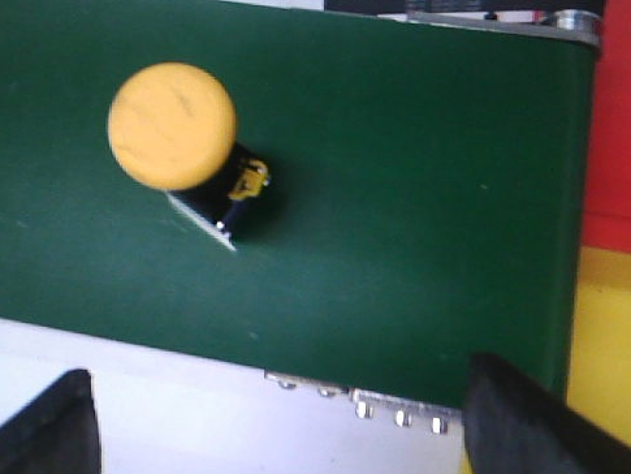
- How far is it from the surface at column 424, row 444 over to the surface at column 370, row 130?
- 15.1 centimetres
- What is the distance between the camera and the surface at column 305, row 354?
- 24.7 centimetres
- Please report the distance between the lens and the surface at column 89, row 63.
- 27.2 centimetres
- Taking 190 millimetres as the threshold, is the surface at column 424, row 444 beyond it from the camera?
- yep
